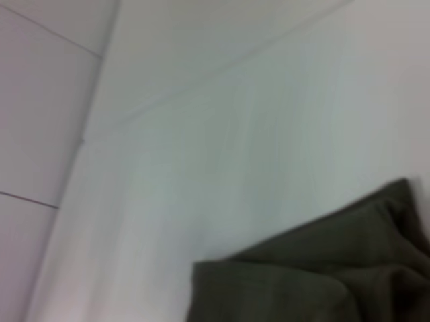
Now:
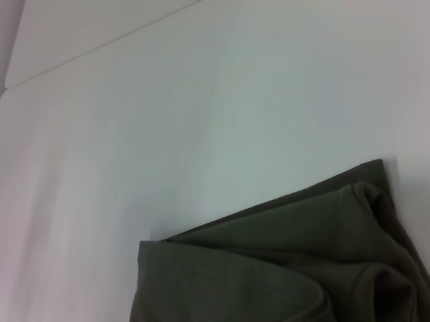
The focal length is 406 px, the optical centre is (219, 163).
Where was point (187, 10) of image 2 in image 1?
[237, 58]
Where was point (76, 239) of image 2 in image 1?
[139, 262]
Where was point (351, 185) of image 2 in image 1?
[375, 201]
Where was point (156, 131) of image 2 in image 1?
[209, 163]
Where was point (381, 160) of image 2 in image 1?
[405, 178]
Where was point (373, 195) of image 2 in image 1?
[397, 209]
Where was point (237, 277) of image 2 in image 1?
[277, 289]
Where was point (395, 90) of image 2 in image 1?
[416, 116]
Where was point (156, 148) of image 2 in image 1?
[209, 178]
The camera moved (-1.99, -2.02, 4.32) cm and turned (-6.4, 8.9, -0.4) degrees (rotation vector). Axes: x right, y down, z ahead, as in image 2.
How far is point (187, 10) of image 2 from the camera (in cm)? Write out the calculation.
Same point in image 1: (237, 58)
Lens distortion: small
Without the rotation = (237, 58) rotated by (6.4, -8.9, 0.4) degrees = (174, 7)
Disparity in x = 174 - 187 = -13 px
Pixels from centre = 174 - 219 = -45 px
Depth = (focal length * move right - pixels from centre * move ahead) / disparity = (406 * (-1.99) - (-45) * 4.32) / (-13) = (-807.94 - (-194.4)) / (-13) = -613.54 / (-13) = 47.2 cm
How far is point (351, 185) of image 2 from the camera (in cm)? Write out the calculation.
Same point in image 1: (375, 201)
Lens distortion: small
Without the rotation = (375, 201) rotated by (6.4, -8.9, 0.4) degrees = (306, 156)
Disparity in x = 306 - 351 = -45 px
Pixels from centre = 306 - 219 = 87 px
Depth = (focal length * move right - pixels from centre * move ahead) / disparity = (406 * (-1.99) - 87 * 4.32) / (-45) = (-807.94 - 375.84) / (-45) = -1183.78 / (-45) = 26.3 cm
